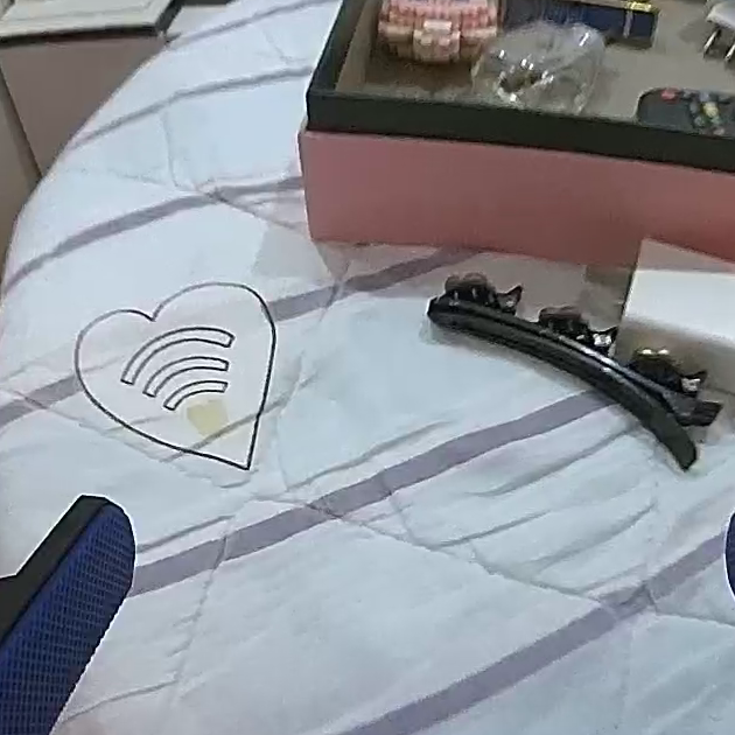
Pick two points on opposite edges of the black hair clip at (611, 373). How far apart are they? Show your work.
Actual size ≈ 9.1 cm
Edges: (448, 279), (704, 427)
Size in pixels = √((704 - 448)² + (427 - 279)²) = 296 px
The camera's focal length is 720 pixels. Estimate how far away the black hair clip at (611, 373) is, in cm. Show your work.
Depth = focal length · actual size / size in pixels = 720 · 9.1 / 296 = 22.1 cm
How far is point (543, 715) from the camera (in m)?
0.149
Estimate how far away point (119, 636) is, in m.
0.159
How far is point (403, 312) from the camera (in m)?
0.228
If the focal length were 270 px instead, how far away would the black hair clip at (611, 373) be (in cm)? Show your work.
Depth = focal length · actual size / size in pixels = 270 · 9.1 / 296 = 8.3 cm
